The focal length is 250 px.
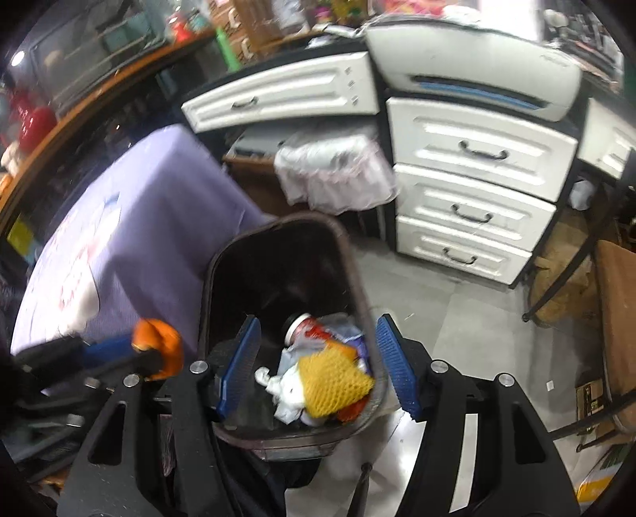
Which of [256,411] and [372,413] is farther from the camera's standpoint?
[256,411]

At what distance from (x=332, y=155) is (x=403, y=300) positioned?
509 millimetres

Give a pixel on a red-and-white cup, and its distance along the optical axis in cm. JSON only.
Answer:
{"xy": [306, 326], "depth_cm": 45.1}

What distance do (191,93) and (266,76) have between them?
0.422 m

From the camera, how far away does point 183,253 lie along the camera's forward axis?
275 mm

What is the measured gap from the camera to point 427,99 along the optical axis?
375 mm

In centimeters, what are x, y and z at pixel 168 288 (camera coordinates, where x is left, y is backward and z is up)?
(16.0, -22.4, -3.3)

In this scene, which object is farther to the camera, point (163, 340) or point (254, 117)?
point (254, 117)

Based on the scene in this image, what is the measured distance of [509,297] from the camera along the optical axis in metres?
0.646

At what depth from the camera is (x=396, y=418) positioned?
1.851 feet

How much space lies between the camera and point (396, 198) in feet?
2.074

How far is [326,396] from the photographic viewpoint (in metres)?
0.292

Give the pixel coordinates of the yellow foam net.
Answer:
[334,382]

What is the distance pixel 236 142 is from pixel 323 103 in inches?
22.29

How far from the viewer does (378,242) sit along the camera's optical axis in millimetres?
933

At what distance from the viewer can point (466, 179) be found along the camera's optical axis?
0.466 m

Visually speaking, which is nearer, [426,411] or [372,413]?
[426,411]

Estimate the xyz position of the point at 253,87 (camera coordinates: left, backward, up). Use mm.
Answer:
(179, -540, 469)

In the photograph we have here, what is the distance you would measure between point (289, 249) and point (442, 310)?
0.583 m
